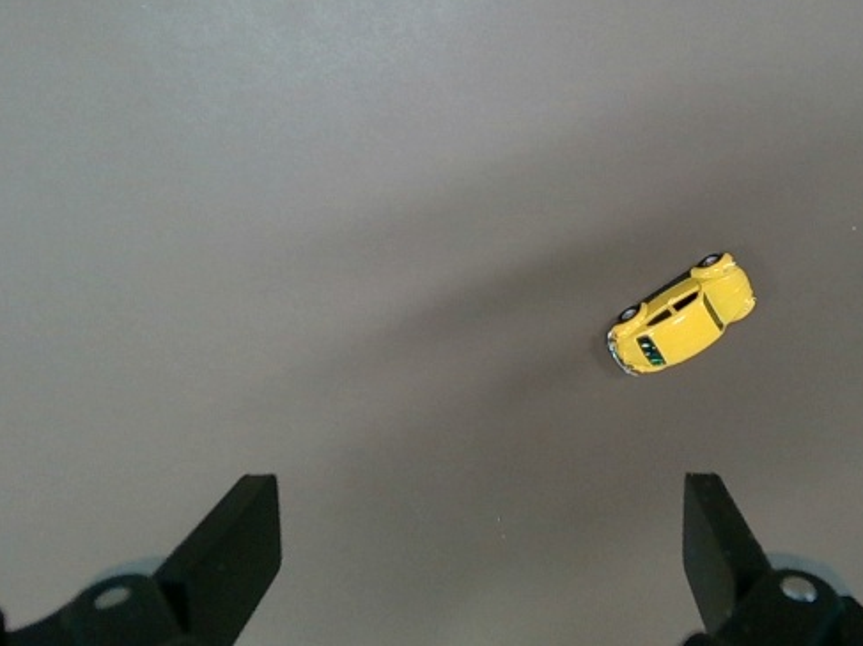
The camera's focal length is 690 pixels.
Prompt: The car seen at (681,317) is to the right of the end effector, true? Write 1 for yes and 0 for no.
Response: 1

Prompt: What's the approach distance from the fingertips to the car seen at (681,317)? Tell me briefly.
Response: It's 29.9 cm.

